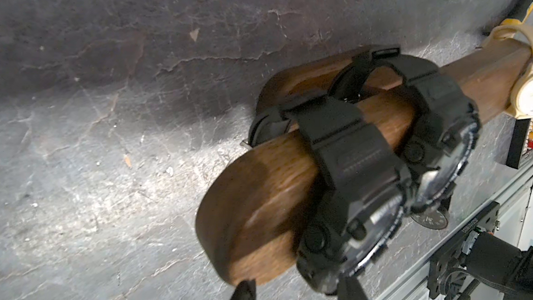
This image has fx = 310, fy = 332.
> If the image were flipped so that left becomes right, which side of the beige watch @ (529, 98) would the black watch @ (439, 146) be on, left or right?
right
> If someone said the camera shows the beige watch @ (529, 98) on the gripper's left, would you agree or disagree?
disagree
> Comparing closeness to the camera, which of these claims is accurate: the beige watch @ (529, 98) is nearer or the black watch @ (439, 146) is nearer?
the black watch is nearer
